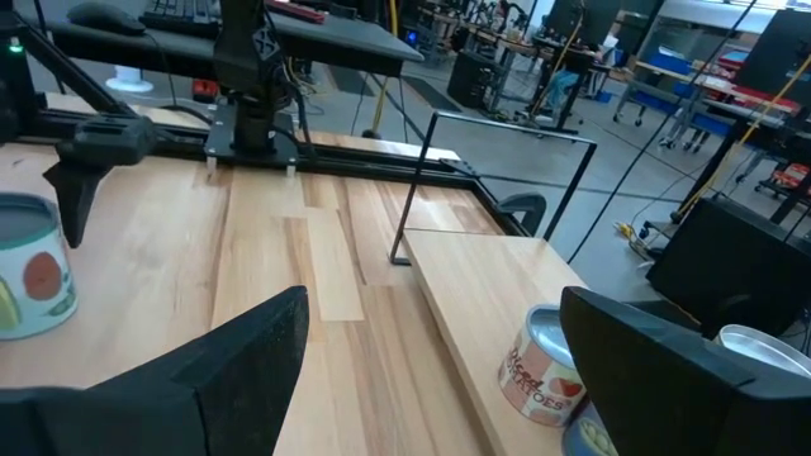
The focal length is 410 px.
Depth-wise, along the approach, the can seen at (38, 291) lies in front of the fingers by 6 in.
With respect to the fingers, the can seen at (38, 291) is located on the left.
